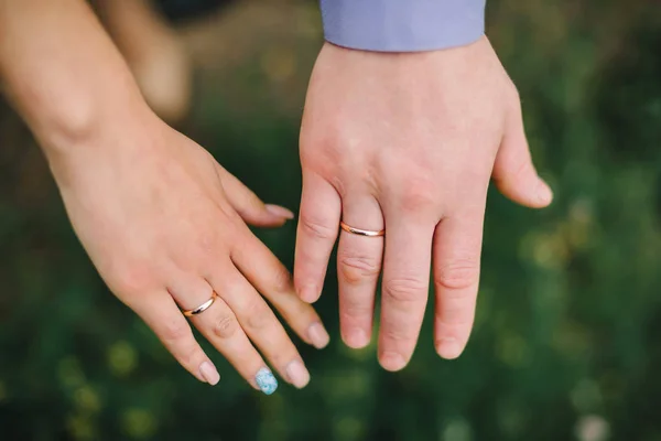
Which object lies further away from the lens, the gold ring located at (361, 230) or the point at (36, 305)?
The point at (36, 305)
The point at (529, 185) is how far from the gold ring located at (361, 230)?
Around 92 mm
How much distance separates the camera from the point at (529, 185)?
Around 532 mm
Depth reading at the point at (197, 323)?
Around 559 mm
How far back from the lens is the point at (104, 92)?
Around 526 mm
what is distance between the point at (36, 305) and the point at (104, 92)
Around 247 mm
